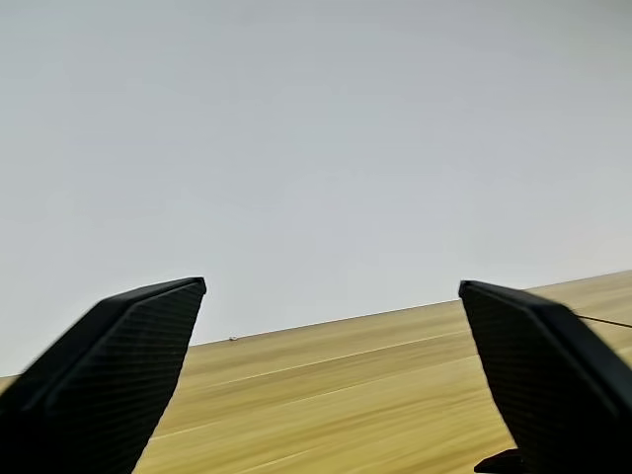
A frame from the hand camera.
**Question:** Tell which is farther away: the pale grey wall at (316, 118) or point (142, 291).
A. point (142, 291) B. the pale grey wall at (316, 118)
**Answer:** B

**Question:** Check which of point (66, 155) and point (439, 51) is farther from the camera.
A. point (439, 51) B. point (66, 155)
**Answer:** A

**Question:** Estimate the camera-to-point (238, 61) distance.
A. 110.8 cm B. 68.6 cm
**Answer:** B

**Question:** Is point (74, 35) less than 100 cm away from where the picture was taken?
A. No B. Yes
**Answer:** B

